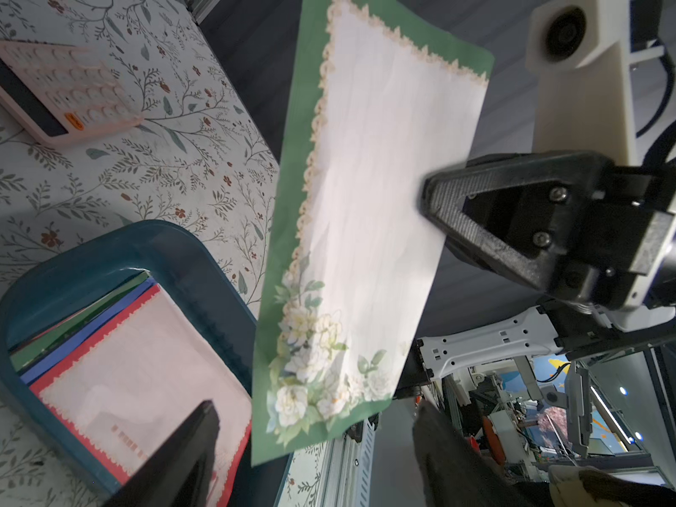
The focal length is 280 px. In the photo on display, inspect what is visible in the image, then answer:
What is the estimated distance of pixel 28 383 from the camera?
0.535ft

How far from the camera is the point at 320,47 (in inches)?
3.64

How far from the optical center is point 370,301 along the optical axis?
0.138 metres

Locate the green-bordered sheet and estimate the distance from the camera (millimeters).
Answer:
(369, 197), 121 millimeters

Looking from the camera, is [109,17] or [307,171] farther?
[109,17]

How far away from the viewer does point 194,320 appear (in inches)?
11.17

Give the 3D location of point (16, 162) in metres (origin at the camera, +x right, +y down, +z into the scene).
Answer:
(-0.261, -0.069, 0.208)

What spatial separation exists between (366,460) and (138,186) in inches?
20.86

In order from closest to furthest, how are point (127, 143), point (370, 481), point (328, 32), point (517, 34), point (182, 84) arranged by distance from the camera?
point (328, 32)
point (127, 143)
point (182, 84)
point (370, 481)
point (517, 34)

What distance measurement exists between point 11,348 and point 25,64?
23.2 centimetres

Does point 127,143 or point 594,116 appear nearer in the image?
point 594,116

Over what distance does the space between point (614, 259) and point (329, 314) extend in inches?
5.36

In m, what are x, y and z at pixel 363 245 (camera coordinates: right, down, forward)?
(0.011, -0.003, 0.126)

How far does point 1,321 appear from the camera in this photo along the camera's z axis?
5.13 inches

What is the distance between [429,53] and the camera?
0.117 m

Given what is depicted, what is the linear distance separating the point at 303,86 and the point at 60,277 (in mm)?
204

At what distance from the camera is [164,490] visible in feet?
0.198

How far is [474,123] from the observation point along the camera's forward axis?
0.136 m
